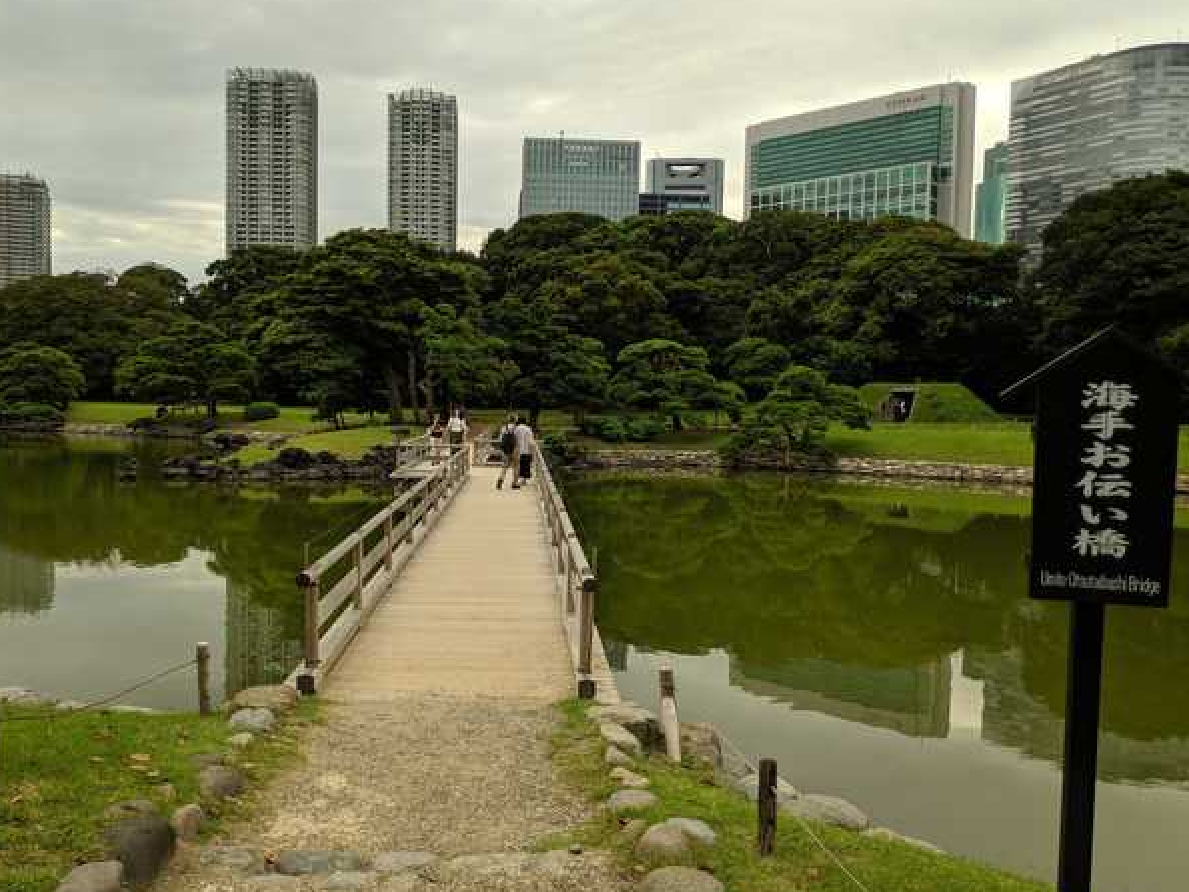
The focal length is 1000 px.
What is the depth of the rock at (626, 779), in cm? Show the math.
Endpoints: (607, 777), (649, 779)
Physical span ≈ 21.9 cm
Span in pixels = √((649 - 607)² + (779 - 777)²) = 42 px
Depth = focal length × physical span / span in pixels = 1000 × 21.9 / 42 = 521.4 cm
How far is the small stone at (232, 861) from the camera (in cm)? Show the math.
Endpoints: (201, 852), (266, 862)
Physical span ≈ 29.2 cm
Span in pixels = √((266 - 201)² + (862 - 852)²) = 66 px
Depth = focal length × physical span / span in pixels = 1000 × 29.2 / 66 = 442.4 cm
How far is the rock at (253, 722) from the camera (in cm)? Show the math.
Endpoints: (228, 720), (277, 720)
Physical span ≈ 29.5 cm
Span in pixels = 277 - 228 = 49 px
Depth = focal length × physical span / span in pixels = 1000 × 29.5 / 49 = 602.0 cm
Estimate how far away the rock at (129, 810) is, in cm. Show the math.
Endpoints: (105, 812), (160, 809)
Physical span ≈ 24.8 cm
Span in pixels = √((160 - 105)² + (812 - 809)²) = 55 px
Depth = focal length × physical span / span in pixels = 1000 × 24.8 / 55 = 450.9 cm
